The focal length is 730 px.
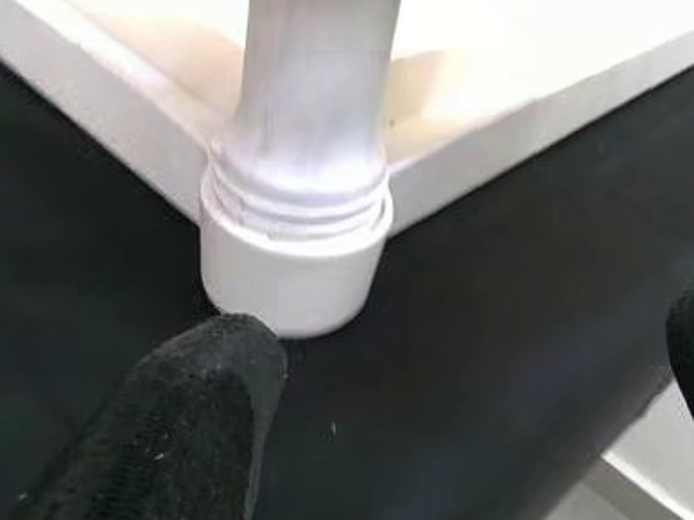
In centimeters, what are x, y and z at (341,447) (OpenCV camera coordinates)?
(-0.1, 5.5, 21.7)

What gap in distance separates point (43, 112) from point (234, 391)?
23.8 cm

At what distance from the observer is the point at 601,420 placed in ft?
0.844

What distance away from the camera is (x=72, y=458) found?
6.8cm

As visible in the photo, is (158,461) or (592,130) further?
(592,130)

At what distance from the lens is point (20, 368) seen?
0.210 m

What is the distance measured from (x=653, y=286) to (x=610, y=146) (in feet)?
0.350

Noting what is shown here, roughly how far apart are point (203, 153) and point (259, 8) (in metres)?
0.077

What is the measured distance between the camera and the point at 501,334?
0.265 meters

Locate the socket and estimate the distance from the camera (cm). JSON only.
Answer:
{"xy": [293, 262], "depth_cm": 20.7}

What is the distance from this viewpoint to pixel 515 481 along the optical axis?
0.753 feet

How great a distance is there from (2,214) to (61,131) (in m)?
0.046

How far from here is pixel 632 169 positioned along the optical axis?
0.366 meters

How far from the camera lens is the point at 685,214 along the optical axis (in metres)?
0.348

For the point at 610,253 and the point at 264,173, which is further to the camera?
the point at 610,253

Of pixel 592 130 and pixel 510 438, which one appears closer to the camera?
pixel 510 438

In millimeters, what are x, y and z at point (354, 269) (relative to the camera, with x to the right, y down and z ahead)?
(2, 3, 220)

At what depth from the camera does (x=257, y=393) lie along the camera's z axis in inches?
3.53
